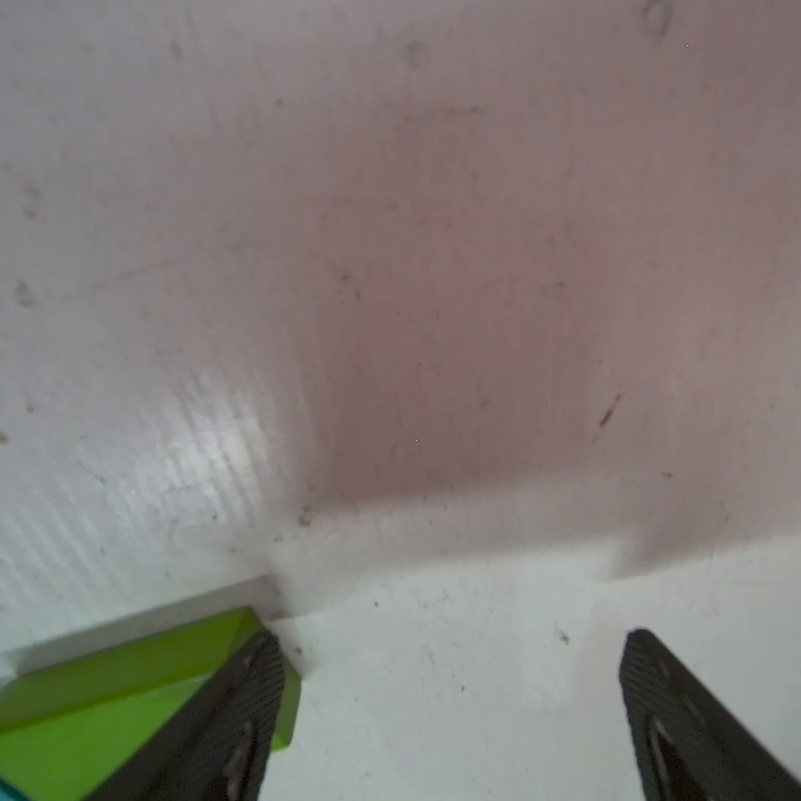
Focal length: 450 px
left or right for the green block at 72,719 left
